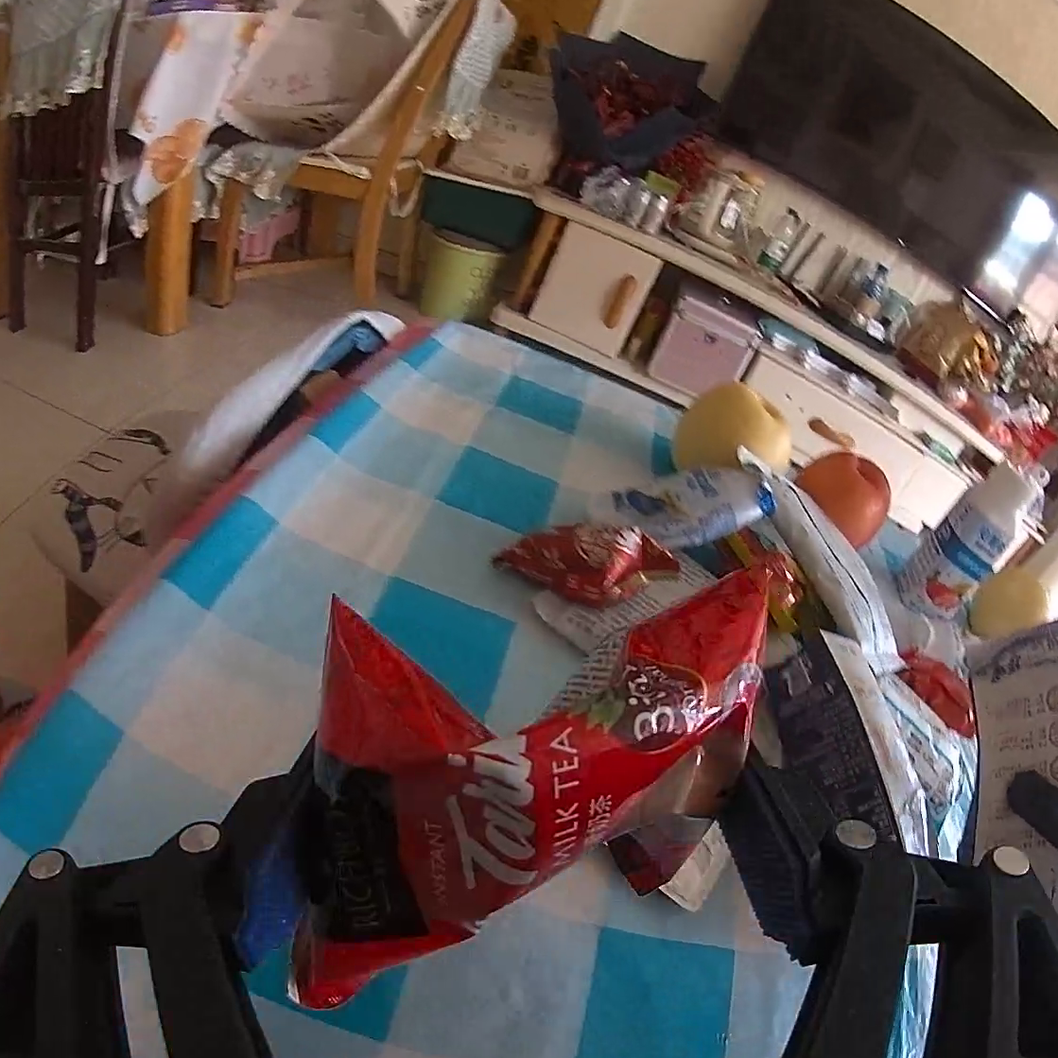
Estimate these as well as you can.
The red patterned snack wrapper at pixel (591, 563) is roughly 3.4 cm across.
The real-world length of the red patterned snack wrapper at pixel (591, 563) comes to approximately 8.0 cm.
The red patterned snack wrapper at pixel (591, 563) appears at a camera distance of 23.7 cm.
